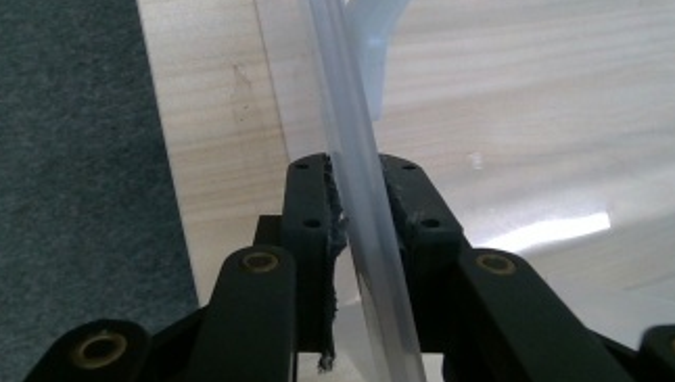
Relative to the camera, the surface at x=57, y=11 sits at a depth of 70.2 cm.
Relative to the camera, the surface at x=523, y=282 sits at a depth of 7.2 cm.
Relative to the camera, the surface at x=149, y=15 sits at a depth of 16.3 cm.
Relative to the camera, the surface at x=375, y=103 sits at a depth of 17.9 cm.
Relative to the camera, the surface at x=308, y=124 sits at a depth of 17.1 cm.
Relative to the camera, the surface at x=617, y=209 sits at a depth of 20.3 cm.
